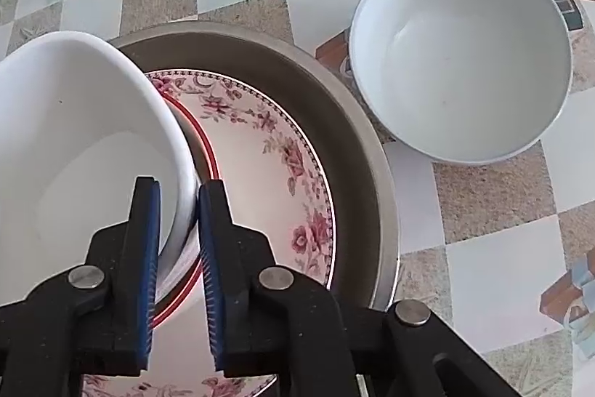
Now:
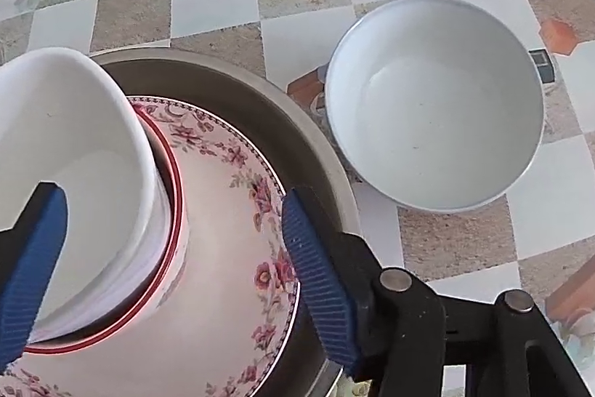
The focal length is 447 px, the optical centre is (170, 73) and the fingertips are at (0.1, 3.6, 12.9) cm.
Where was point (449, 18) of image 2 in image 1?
out of view
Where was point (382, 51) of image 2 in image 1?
[403, 7]
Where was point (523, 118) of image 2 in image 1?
[549, 65]
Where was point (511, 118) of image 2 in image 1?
[537, 65]
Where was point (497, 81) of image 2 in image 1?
[520, 29]
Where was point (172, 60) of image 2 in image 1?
[198, 32]
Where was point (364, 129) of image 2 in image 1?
[391, 87]
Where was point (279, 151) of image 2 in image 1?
[309, 113]
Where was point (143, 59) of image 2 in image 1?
[169, 34]
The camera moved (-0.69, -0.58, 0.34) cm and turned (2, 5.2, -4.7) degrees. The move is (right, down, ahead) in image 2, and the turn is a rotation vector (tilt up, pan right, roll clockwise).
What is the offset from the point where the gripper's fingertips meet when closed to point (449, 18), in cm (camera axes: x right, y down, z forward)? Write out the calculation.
Same point in image 1: out of view, so can't triangulate
Depth by eye ≈ 20.3 cm
Right of the camera ≈ 14.8 cm
Down from the camera ≈ -2.9 cm
From the fingertips = (right, down, depth) − fingertips = (14.8, -2.9, 20.3) − (0.1, 3.6, 12.9) = (14.7, -6.5, 7.4) cm
Between the fingers? no
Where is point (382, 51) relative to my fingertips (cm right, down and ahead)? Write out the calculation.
Same point in image 1: (403, 7)
Lens distortion: too large to triangulate
Depth by eye ≈ 22.0 cm
Right of the camera ≈ 11.4 cm
Down from the camera ≈ -1.2 cm
From the fingertips = (right, down, depth) − fingertips = (11.4, -1.2, 22.0) − (0.1, 3.6, 12.9) = (11.3, -4.8, 9.1) cm
Between the fingers? no
